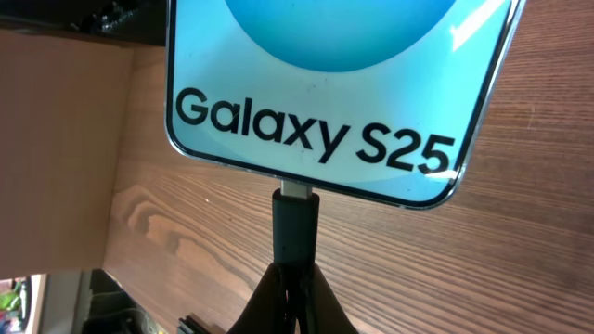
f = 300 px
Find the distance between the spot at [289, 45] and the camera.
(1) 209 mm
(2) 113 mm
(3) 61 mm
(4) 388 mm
(3) 61 mm
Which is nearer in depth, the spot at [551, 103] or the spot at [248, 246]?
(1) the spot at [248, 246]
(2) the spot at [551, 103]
(2) the spot at [551, 103]
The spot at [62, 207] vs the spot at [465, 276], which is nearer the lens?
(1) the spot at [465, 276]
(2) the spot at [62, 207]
(1) the spot at [465, 276]
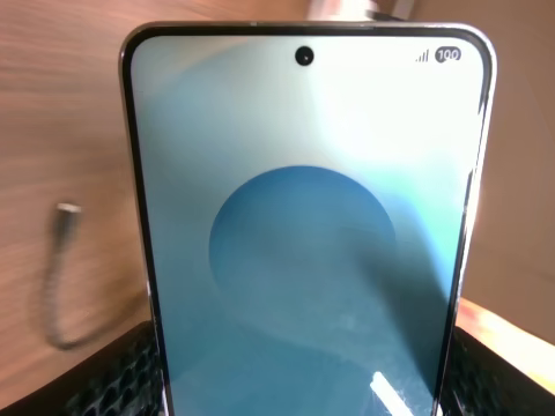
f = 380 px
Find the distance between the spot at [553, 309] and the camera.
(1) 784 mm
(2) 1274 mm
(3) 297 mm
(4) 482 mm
(1) 784 mm
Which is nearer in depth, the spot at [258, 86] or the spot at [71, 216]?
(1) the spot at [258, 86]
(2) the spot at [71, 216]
(1) the spot at [258, 86]
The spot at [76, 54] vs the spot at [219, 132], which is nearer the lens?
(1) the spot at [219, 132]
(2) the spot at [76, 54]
(1) the spot at [219, 132]
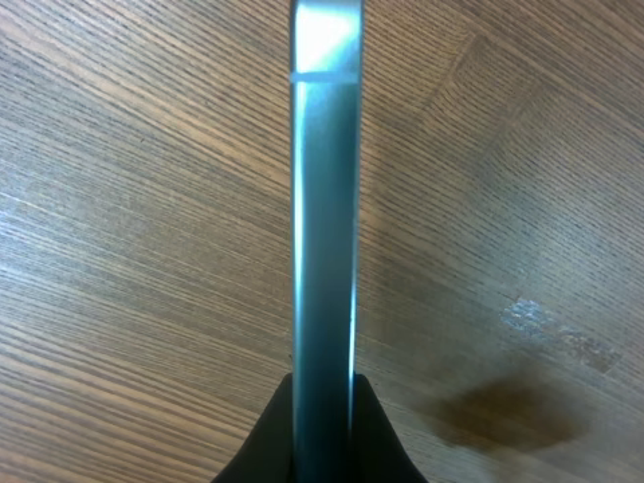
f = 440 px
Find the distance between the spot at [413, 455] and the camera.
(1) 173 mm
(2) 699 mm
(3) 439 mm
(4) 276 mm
(4) 276 mm
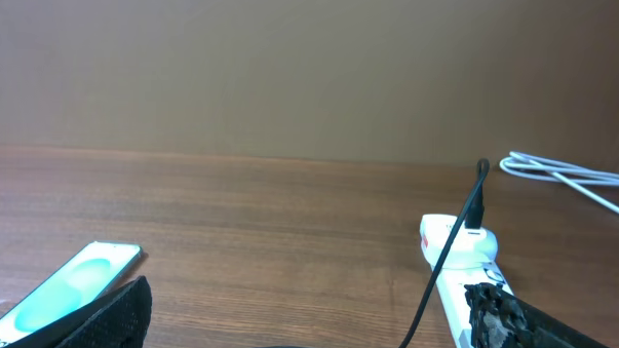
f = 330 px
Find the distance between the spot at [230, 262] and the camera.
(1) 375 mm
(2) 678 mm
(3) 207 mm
(1) 375 mm
